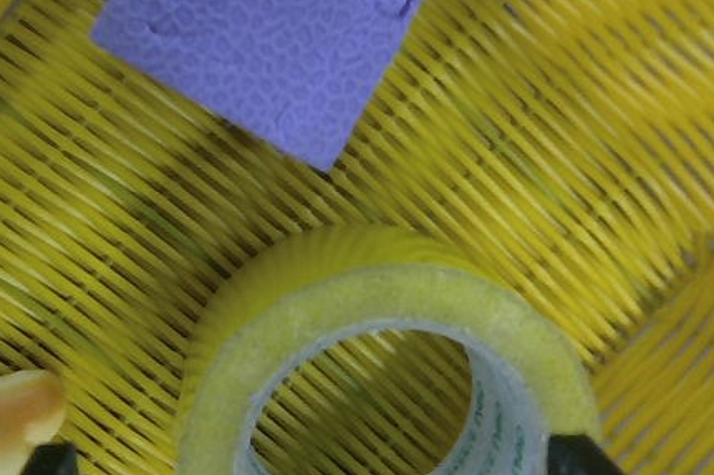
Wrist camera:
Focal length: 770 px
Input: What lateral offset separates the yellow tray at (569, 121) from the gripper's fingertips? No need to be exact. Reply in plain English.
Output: Relative to the jaws, the side-to-side position of the yellow tray at (569, 121) is 9cm right.
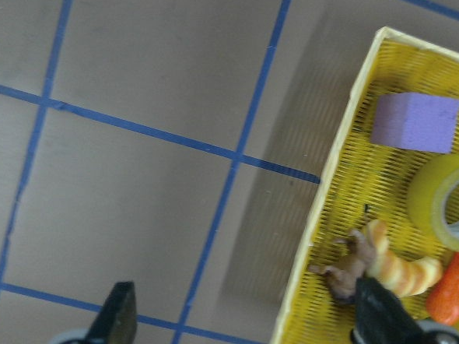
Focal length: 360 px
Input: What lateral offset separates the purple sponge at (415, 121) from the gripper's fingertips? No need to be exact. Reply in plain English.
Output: Relative to the jaws, the side-to-side position of the purple sponge at (415, 121) is 20cm right.
